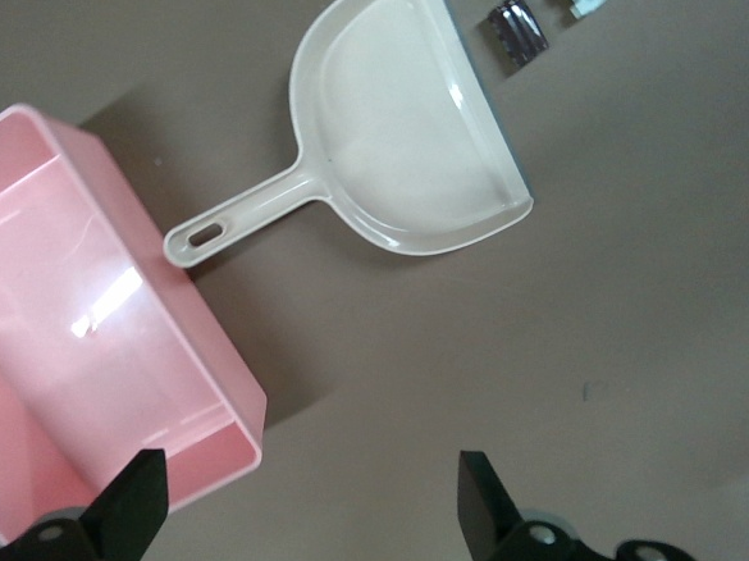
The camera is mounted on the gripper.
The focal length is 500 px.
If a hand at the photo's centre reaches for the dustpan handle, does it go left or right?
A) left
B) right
A) left
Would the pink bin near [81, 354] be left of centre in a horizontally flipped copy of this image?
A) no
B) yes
A) no
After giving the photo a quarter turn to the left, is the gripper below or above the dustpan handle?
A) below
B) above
B) above
